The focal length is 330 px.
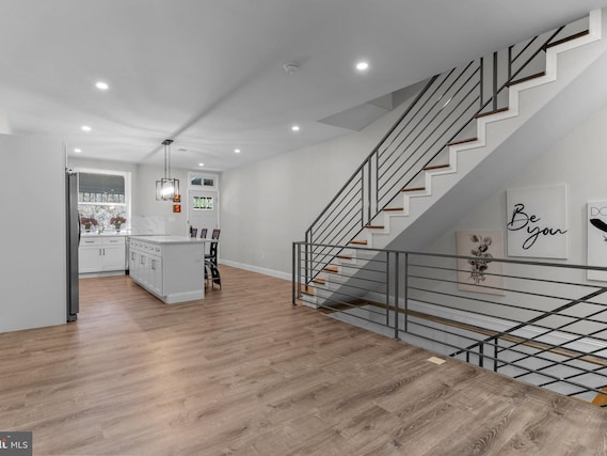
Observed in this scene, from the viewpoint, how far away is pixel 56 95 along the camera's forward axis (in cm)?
403

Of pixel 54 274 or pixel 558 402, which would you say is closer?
pixel 558 402

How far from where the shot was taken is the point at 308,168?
22.0 ft

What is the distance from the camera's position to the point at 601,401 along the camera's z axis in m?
3.29

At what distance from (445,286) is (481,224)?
40.6 inches

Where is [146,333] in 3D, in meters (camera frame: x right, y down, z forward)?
(-1.73, 1.16, 3.58)

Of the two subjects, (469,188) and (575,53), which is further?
(469,188)

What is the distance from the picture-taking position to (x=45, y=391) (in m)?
2.33

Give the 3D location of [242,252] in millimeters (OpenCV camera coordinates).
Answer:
(-1640, 662, 8778)

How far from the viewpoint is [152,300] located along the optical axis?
505 centimetres

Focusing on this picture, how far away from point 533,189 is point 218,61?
3.74 m

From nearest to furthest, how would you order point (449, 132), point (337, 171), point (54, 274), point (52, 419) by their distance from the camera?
point (52, 419) → point (54, 274) → point (449, 132) → point (337, 171)

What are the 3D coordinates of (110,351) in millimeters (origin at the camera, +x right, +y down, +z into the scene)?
(-1828, 1171, 3072)

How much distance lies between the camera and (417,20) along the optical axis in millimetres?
2638

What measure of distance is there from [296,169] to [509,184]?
4.11 m

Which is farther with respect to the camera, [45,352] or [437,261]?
[437,261]

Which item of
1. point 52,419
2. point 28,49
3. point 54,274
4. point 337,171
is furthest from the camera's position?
point 337,171

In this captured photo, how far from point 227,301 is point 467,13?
176 inches

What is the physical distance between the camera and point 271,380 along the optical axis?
8.28ft

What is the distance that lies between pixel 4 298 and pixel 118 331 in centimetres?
128

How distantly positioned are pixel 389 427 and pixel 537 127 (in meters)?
2.91

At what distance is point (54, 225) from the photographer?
12.5 ft

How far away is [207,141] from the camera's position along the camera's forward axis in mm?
6237
